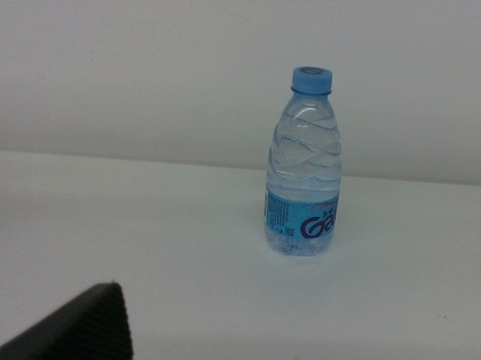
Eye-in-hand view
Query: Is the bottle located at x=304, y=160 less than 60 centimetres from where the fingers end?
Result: yes
